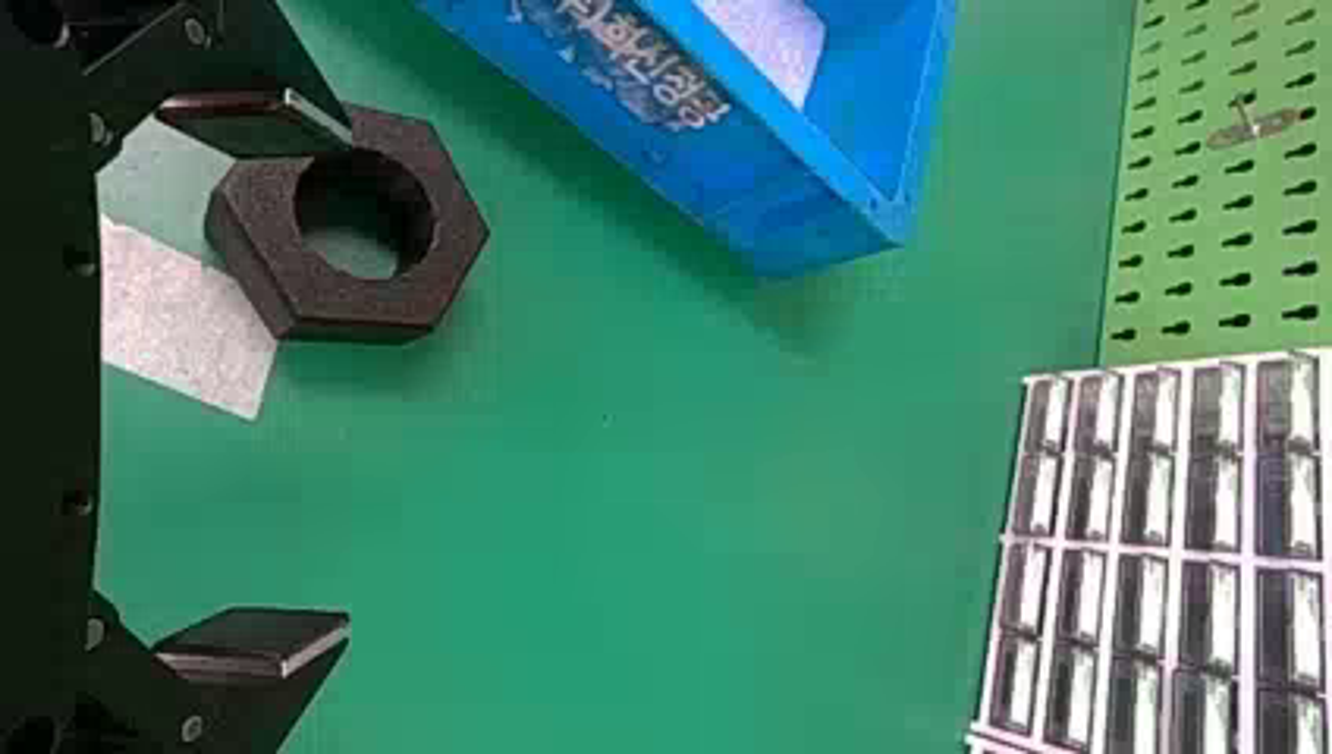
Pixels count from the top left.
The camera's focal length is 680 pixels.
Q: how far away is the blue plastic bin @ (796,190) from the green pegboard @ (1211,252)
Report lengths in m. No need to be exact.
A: The distance separating the green pegboard @ (1211,252) and the blue plastic bin @ (796,190) is roughly 0.63 m.
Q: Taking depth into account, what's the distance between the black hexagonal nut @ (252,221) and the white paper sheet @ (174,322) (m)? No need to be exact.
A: Measured in 3D, the distance from the black hexagonal nut @ (252,221) to the white paper sheet @ (174,322) is 0.06 m.
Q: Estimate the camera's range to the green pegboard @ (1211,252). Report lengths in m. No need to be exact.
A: The green pegboard @ (1211,252) has a depth from the camera of 0.73 m.
